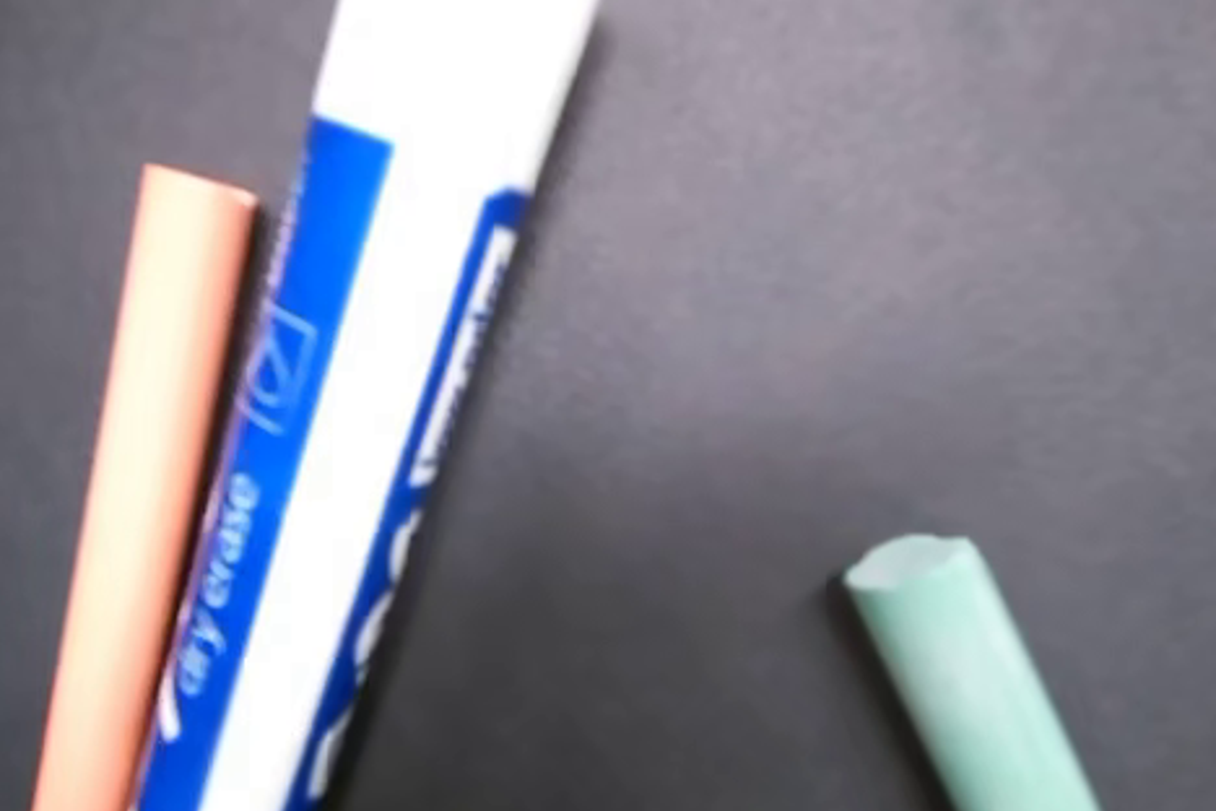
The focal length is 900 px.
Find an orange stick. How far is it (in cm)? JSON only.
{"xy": [144, 528], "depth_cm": 8.9}
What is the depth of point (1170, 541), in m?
0.07
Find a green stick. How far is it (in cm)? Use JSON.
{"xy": [1001, 775], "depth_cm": 7.0}
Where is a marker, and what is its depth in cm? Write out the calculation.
Pixel: (365, 476)
Edges: (225, 456), (421, 506)
Size in the image = √((421 - 225)² + (506 - 456)²) = 202 px
Actual size ≈ 1.6 cm
Distance = focal length · actual size / size in the image = 900 · 1.6 / 202 = 7.1 cm
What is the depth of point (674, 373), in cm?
7.9
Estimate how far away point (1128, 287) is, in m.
0.07
